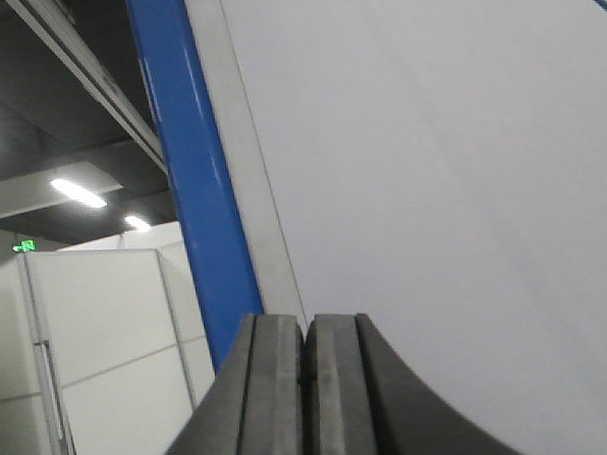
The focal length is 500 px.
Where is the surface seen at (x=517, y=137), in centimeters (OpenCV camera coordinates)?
(18.7, -7.8, 44.0)

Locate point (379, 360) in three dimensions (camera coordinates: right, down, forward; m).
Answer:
(0.014, 0.025, 0.096)

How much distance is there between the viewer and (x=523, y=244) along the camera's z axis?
417 mm

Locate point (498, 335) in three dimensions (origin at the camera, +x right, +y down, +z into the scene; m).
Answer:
(0.146, 0.081, 0.382)

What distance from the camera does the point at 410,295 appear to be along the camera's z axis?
373 millimetres

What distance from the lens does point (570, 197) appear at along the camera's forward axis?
421 millimetres

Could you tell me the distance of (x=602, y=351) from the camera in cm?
34.2

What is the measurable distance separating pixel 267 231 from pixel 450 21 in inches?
9.93

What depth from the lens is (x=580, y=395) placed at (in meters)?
0.340

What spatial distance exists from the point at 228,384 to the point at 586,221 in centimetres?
34.8

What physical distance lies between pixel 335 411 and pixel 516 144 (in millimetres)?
412

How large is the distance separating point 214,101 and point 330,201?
0.512ft

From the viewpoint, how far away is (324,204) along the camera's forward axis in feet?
1.336

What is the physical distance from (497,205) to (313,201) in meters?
0.156

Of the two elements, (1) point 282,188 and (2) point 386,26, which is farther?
(2) point 386,26

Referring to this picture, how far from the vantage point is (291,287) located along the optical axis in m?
0.445

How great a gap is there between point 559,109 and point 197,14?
1.044ft

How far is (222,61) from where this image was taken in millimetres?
422

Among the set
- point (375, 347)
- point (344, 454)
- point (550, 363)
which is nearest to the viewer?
point (344, 454)

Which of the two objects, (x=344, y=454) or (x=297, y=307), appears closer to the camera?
(x=344, y=454)

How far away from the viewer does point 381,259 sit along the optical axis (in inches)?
14.97

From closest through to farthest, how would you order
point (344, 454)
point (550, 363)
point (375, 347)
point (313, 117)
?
point (344, 454) → point (375, 347) → point (550, 363) → point (313, 117)

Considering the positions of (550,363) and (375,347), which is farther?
(550,363)
